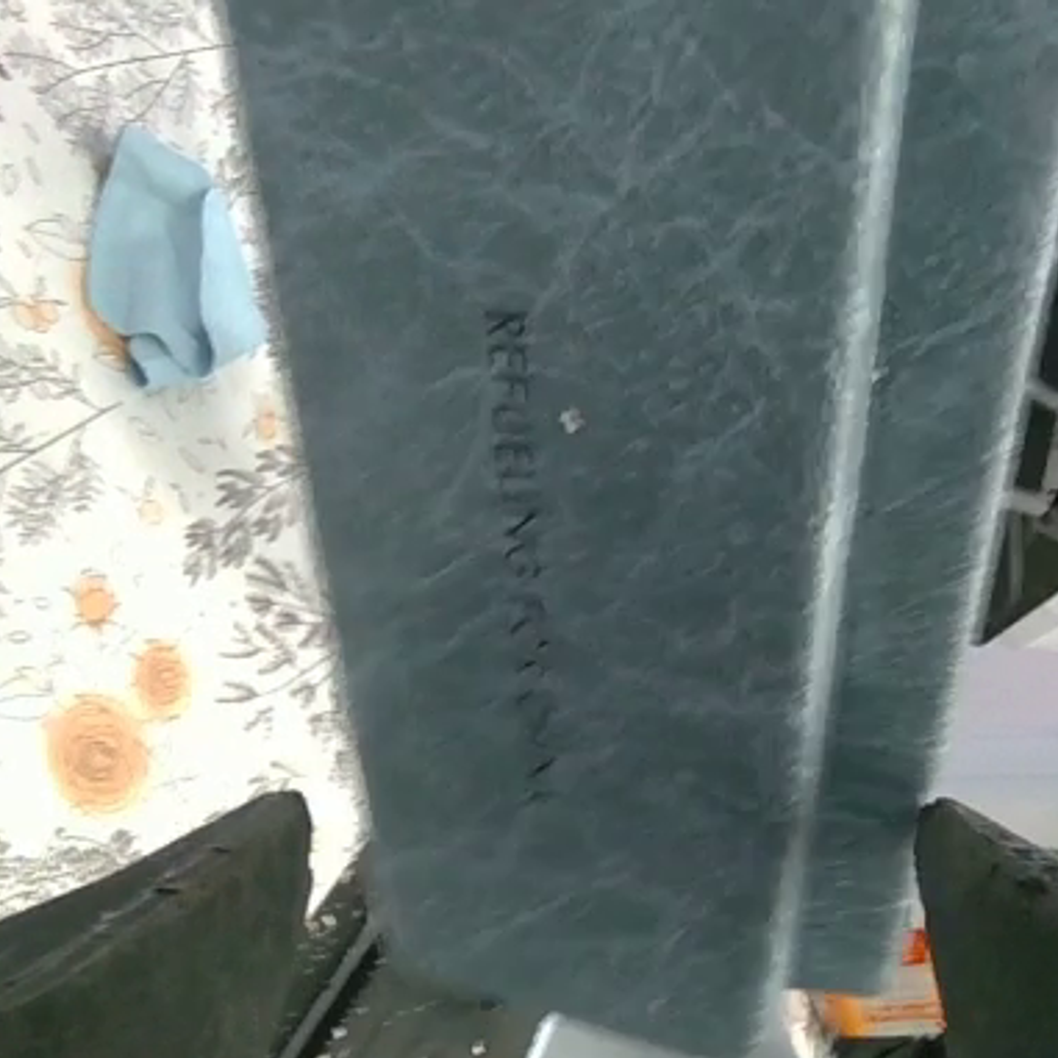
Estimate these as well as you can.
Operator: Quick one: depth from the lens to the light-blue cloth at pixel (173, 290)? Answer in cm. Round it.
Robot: 42 centimeters.
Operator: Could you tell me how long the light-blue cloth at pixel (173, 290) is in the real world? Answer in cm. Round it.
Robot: 9 centimeters.
